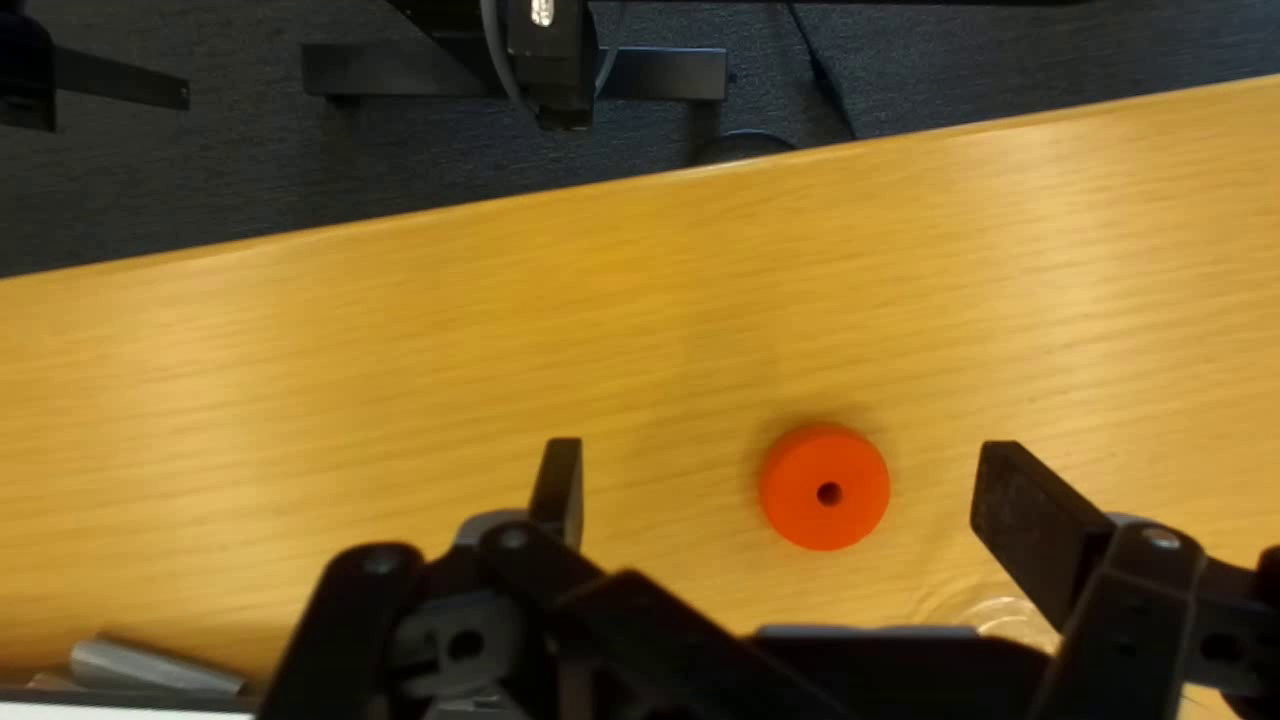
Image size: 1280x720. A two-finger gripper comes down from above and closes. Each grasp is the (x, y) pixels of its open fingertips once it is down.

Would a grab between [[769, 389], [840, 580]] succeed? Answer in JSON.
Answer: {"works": true}

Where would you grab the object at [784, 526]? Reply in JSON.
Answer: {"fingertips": [[736, 537], [902, 424]]}

